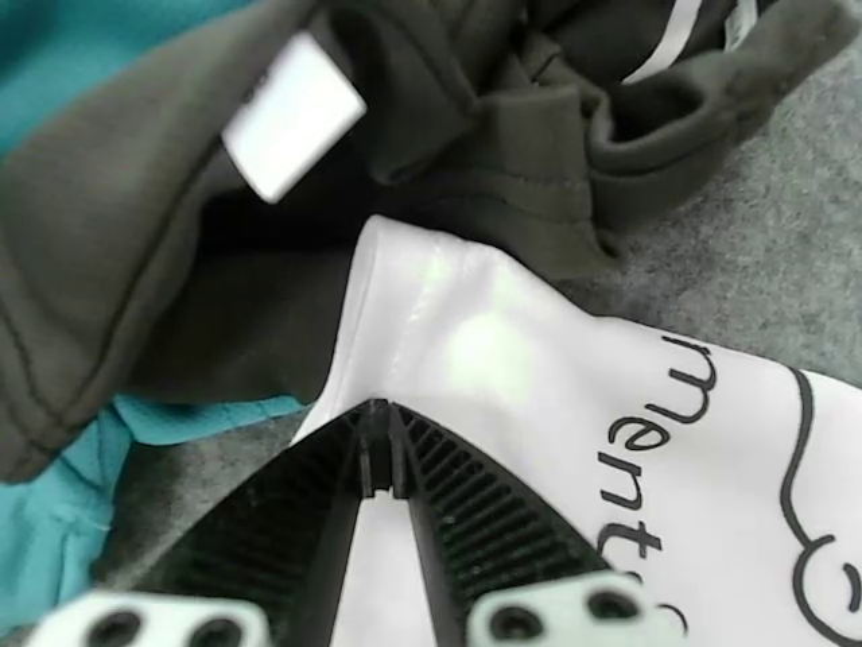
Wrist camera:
For a two-finger grasp, how wide is the white label at (290, 115)?
(A) 0.4 in
(B) 0.9 in
(A)

Sanity check: how long is the white label at (290, 115) really?
0.6 in

What's the distance to the dark shirt at (135, 202) from the camera position?
(A) 0.6 in
(B) 1.3 in
(C) 0.3 in
(D) 2.8 in
(D)

How far is the white label at (290, 115) from where the picture was taken?
(A) 2.8 in
(B) 4.8 in
(C) 1.6 in
(A)

